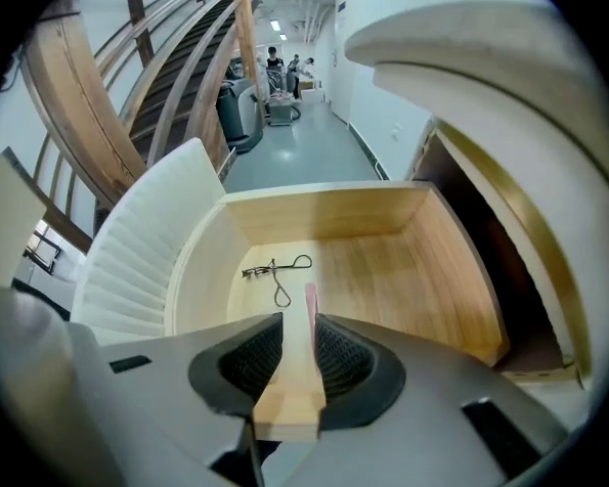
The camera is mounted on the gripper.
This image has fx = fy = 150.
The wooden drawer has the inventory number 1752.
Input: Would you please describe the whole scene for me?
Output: A gripper with black fingertips is positioned over an open, light wooden drawer containing a small metal item with looped handles. Beyond it, a corridor with a grey floor and white walls leads to a few people in the background. Curved wooden beams and railings rise on the left.
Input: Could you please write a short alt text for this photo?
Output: A gripper reaches over an open wooden drawer holding a dark metal tool with looped handles.
Input: Depth to the spot at pixel (325,317), please.
Output: 10.5 centimeters.
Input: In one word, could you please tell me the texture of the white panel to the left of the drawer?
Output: Ribbed
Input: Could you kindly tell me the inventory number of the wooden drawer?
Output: It is 1752.
